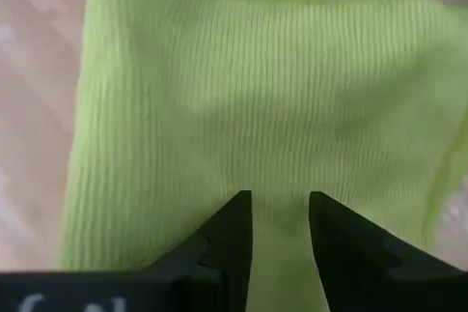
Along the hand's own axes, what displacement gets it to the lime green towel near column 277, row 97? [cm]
0 centimetres to the left, 3 centimetres up, 3 centimetres forward
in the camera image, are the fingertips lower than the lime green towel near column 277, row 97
yes
